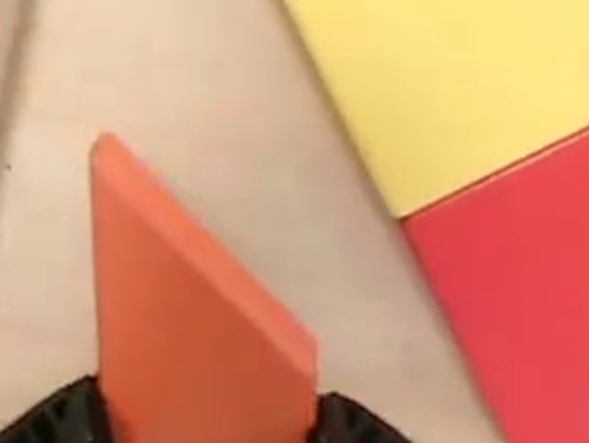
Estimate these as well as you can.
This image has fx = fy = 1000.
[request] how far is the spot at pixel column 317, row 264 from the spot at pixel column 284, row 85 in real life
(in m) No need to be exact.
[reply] I'd say 0.03 m.
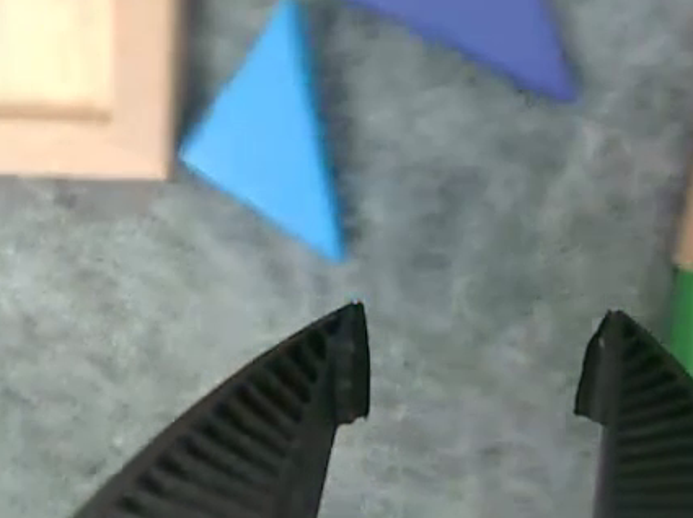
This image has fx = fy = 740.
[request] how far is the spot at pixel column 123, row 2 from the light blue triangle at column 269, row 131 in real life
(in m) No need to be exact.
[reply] I'd say 0.03 m.
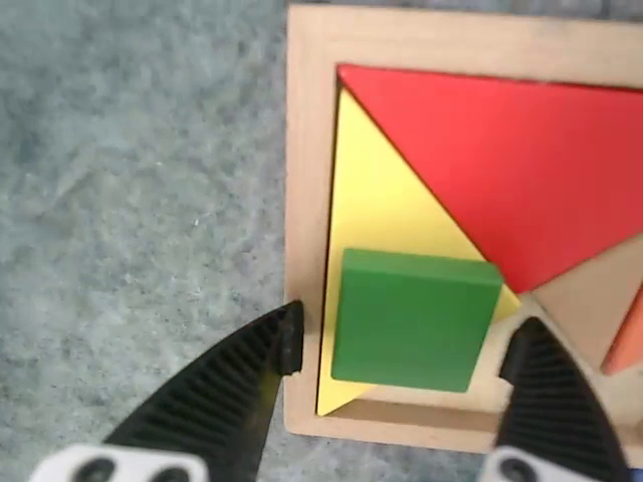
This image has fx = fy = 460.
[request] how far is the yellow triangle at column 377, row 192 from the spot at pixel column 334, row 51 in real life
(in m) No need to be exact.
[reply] I'd say 0.03 m.
